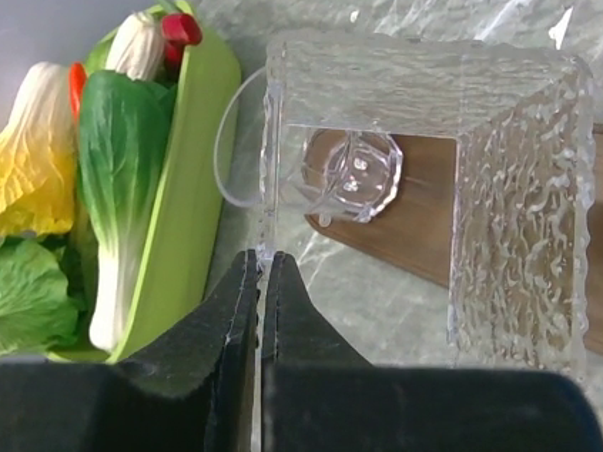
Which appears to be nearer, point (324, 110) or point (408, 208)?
point (324, 110)

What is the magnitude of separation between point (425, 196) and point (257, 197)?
19.2 centimetres

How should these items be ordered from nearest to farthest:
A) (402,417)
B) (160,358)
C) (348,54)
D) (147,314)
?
1. (402,417)
2. (160,358)
3. (348,54)
4. (147,314)

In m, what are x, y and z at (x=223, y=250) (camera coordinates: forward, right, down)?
(0.513, -0.072, 0.022)

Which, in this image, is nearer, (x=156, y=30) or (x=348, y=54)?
(x=348, y=54)

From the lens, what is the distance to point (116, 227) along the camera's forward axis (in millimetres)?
459

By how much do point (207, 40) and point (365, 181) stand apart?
233mm

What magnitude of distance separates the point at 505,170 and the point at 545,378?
162mm

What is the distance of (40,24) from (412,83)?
1.992ft

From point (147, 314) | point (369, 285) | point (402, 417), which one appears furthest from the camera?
point (147, 314)

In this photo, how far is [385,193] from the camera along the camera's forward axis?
0.345m

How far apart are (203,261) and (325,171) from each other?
0.575 feet

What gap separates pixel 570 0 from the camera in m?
0.317

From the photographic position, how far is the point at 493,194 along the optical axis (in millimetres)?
194

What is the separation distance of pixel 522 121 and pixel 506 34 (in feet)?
0.660

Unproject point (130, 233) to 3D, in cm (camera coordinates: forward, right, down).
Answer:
(46.1, -14.2, 0.6)

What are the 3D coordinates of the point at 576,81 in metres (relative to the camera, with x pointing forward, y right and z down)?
(0.145, 0.072, -0.038)

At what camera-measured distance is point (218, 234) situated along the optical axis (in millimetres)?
522

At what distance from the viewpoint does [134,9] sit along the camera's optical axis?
69.2cm

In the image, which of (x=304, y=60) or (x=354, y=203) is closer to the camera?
(x=304, y=60)

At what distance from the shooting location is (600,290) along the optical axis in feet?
0.830

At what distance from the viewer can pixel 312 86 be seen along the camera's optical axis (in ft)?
0.562

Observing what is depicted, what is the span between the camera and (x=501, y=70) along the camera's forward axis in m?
0.150
